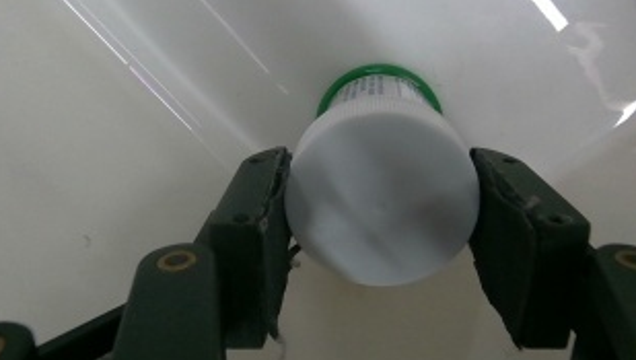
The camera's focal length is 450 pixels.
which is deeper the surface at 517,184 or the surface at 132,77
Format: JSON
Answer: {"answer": "surface at 132,77"}
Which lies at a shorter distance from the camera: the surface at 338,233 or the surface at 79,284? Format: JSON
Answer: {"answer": "surface at 338,233"}
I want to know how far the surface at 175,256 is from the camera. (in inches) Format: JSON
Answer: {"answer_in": 2.9}
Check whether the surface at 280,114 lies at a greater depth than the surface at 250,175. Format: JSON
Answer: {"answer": true}
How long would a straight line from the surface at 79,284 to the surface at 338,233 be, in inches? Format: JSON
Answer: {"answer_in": 5.4}
